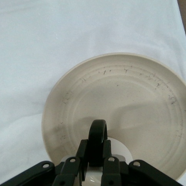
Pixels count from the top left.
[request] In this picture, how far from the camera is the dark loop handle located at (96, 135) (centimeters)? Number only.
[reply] 15.2
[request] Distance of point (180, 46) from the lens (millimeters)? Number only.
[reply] 202
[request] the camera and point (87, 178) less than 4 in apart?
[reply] no
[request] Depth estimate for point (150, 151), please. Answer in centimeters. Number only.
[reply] 22.9
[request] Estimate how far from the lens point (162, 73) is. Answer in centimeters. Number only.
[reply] 20.4
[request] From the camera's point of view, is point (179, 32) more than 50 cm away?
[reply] no
